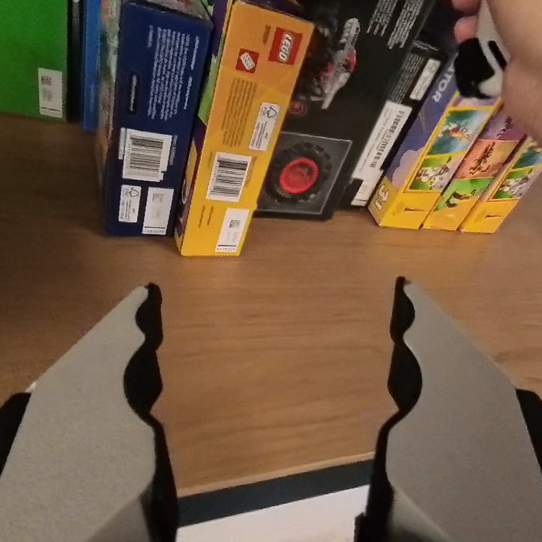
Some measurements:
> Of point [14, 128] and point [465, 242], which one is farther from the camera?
point [465, 242]
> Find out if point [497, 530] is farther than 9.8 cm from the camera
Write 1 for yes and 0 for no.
0
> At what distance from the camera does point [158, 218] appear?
31.7 cm
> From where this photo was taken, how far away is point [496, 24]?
18.8 cm
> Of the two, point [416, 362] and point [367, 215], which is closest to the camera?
point [416, 362]
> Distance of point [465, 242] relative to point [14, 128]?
40.7 cm
